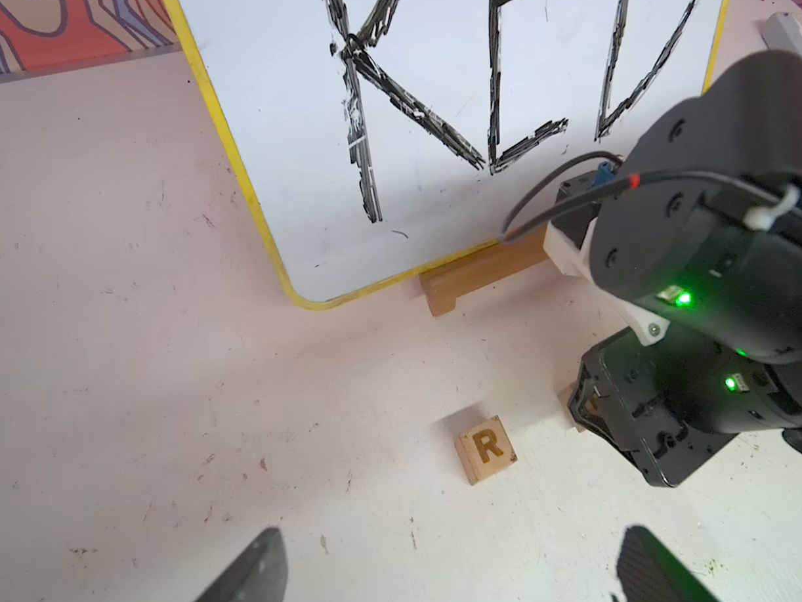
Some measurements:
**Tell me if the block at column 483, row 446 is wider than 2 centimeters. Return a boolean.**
true

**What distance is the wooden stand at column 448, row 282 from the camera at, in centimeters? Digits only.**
32.1

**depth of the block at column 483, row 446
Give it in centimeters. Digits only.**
29.4

